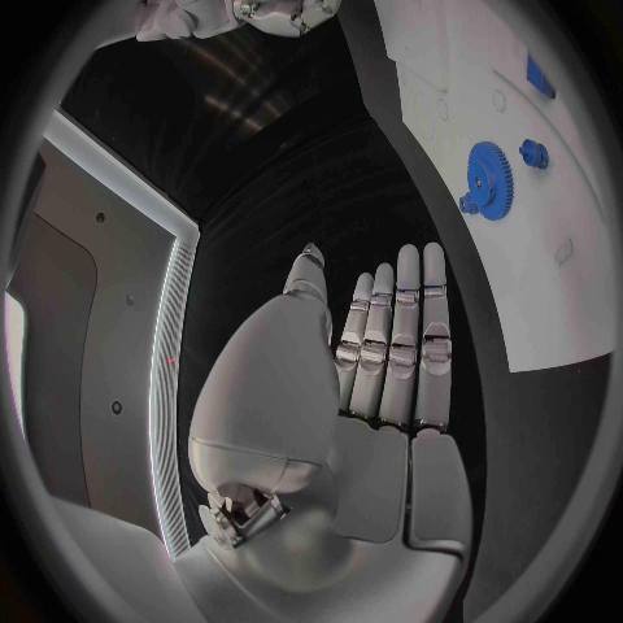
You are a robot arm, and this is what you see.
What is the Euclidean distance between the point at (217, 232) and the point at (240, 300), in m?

0.711 meters

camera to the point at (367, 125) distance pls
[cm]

75.9 centimeters

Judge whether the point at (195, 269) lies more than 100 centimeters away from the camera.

yes

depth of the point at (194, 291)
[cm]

122.0 centimeters

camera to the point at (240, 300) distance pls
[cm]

87.0 centimeters

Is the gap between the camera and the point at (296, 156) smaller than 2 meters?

yes

